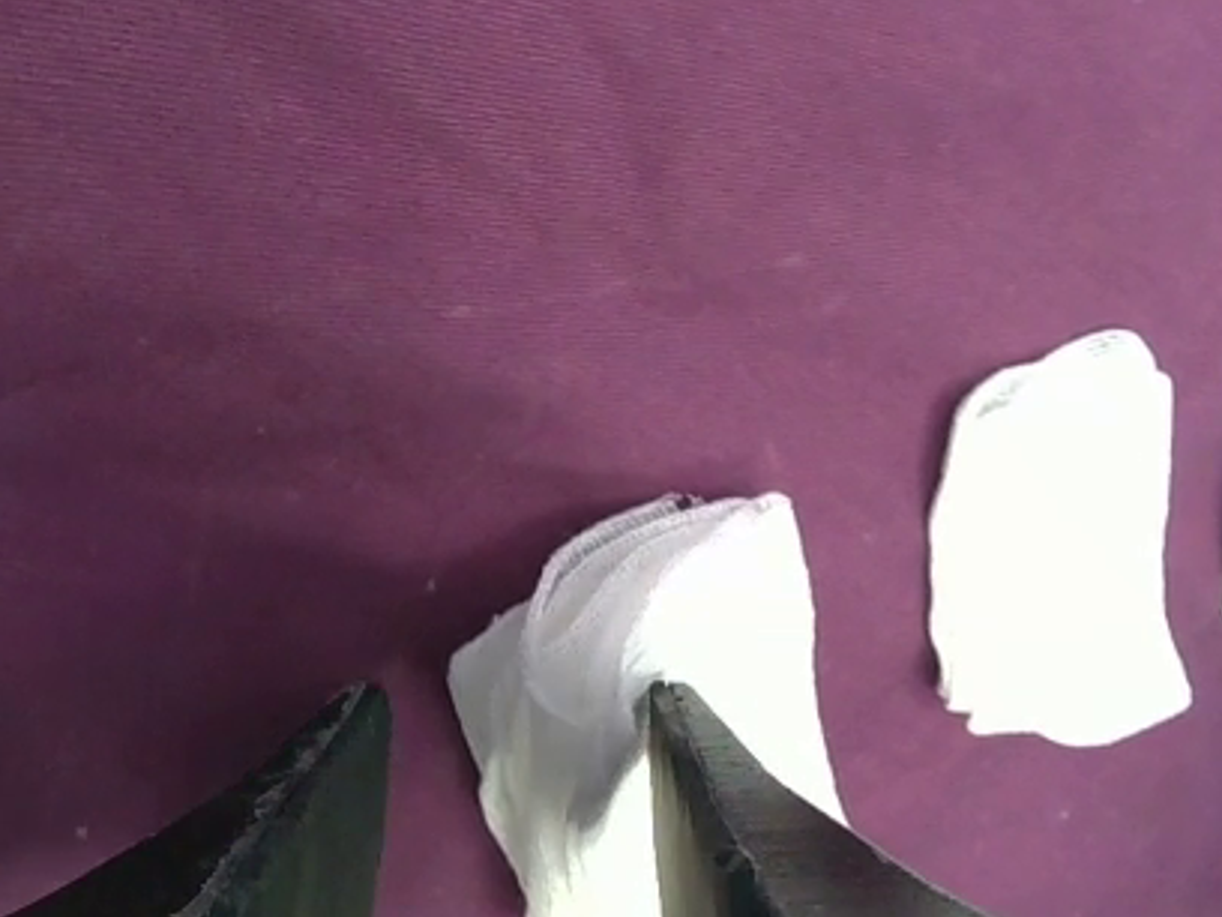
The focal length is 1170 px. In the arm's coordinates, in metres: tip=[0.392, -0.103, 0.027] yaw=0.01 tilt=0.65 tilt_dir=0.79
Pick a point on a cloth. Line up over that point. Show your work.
Cloth: pixel (1055, 648)
Spot straight below the gripper: (521, 700)
Offset right in the image ≈ 0.106 m
Offset up in the image ≈ -0.022 m, after correcting for the viewing angle (in raw pixels, the point is above the landing spot)
Image right, in the arm's axes = (cos(yaw), sin(yaw)) = (cos(0.01), sin(0.01)) = (1.000, 0.010)
Image up, in the arm's axes = (-sin(yaw), cos(yaw)) = (-0.010, 1.000)
Move = offset right × image right + offset up × image up = 0.106 × (1.000, 0.010) + (-0.022) × (-0.010, 1.000) = (0.106, -0.021) m
New position = tip + move = (0.392, -0.103) + (0.106, -0.021) = (0.498, -0.124) m
Distance to move = √(0.106² + (-0.021)²) = 0.108 m
Lined up before moving (within 0.02 m)? 0.108 ≥ 0.02, so no
